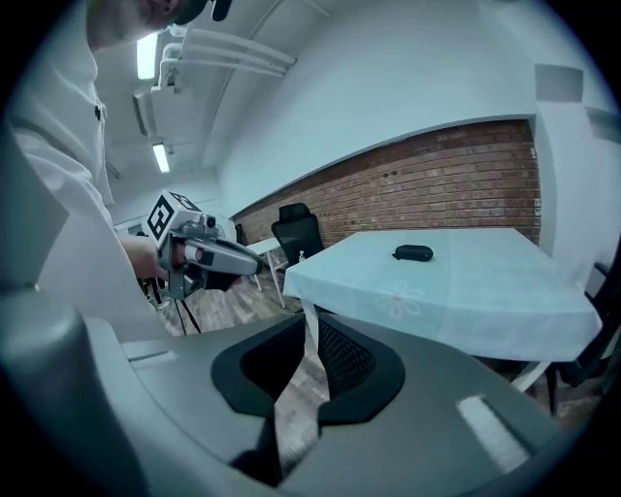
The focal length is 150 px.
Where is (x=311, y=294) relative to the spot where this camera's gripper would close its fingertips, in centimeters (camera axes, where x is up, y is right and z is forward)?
(-19.9, 0.8, 57.5)

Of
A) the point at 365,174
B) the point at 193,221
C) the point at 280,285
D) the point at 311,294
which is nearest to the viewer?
the point at 193,221

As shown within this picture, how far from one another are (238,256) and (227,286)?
0.261 feet

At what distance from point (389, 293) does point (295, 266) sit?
0.519 metres

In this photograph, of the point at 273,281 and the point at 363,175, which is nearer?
the point at 363,175

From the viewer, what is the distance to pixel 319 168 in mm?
1314

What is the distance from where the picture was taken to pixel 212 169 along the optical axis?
3698 mm

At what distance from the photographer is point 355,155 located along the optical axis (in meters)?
1.117

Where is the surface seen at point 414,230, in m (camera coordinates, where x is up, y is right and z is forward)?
(0.085, 0.748, 0.940)

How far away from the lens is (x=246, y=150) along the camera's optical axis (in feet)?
6.939

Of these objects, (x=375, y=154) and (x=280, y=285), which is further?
(x=280, y=285)

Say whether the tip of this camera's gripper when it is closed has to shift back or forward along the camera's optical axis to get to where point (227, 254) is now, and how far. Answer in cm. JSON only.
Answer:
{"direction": "forward", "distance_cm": 6.8}

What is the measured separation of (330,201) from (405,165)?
76.7 cm

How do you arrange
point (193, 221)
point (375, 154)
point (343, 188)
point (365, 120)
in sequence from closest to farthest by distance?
point (193, 221) < point (365, 120) < point (375, 154) < point (343, 188)

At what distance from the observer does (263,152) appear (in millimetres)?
1811

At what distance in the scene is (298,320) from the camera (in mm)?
95

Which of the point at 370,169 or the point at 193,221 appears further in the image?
the point at 370,169

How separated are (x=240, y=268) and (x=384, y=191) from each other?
119.2 centimetres

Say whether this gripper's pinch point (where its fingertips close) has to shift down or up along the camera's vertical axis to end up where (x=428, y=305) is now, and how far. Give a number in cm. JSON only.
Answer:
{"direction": "down", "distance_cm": 11.4}

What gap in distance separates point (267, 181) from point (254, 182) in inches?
16.63

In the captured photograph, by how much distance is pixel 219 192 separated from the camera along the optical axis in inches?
151.66

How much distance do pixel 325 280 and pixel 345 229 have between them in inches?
36.86

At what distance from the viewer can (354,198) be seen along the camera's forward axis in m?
1.268

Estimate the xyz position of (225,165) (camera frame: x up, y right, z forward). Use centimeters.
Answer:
(183.9, -206.5, 299.6)

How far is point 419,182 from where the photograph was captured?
33.87 inches

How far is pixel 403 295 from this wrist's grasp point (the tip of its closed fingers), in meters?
0.396

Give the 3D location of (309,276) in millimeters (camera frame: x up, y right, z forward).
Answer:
(-155, -12, 659)
